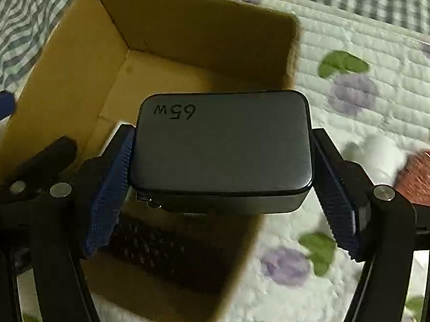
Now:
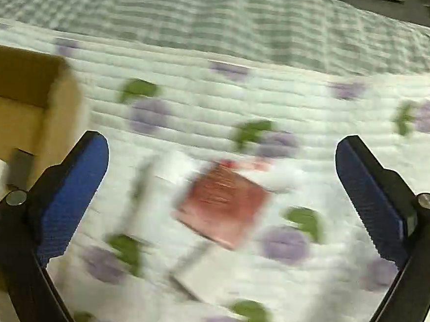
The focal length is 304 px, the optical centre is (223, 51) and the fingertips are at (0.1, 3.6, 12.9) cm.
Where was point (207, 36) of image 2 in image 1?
[407, 12]
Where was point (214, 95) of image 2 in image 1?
[421, 79]
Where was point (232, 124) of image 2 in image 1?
out of view
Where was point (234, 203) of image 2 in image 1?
out of view
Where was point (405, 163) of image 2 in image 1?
out of view
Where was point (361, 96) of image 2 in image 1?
out of view
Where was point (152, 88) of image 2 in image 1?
[360, 64]
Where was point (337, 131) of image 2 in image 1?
out of view
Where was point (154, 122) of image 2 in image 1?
[357, 102]
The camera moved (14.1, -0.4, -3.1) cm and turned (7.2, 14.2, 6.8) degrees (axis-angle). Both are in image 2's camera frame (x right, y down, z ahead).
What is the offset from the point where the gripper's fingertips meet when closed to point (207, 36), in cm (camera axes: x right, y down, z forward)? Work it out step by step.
Same point in image 1: (407, 12)
Lens distortion: too large to triangulate
Depth ≈ 36.6 cm
Right of the camera = (x − centre x) × depth / focal length = (207 − 223) × 36.6 / 304 = -1.9 cm
Down from the camera = (y − centre y) × depth / focal length = (36 − 51) × 36.6 / 304 = -1.8 cm
Offset = (right, down, depth) − fingertips = (-1.9, -1.8, 36.6) − (0.1, 3.6, 12.9) = (-2.0, -5.4, 23.7) cm
Would closing now pinch that exact spot? no
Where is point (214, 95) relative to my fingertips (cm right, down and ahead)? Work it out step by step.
Same point in image 1: (421, 79)
Lens distortion: too large to triangulate
Depth ≈ 31.9 cm
Right of the camera = (x − centre x) × depth / focal length = (214 − 223) × 31.9 / 304 = -0.9 cm
Down from the camera = (y − centre y) × depth / focal length = (95 − 51) × 31.9 / 304 = 4.6 cm
Offset = (right, down, depth) − fingertips = (-0.9, 4.6, 31.9) − (0.1, 3.6, 12.9) = (-1.0, 1.0, 19.0) cm
Would closing now pinch that exact spot? no
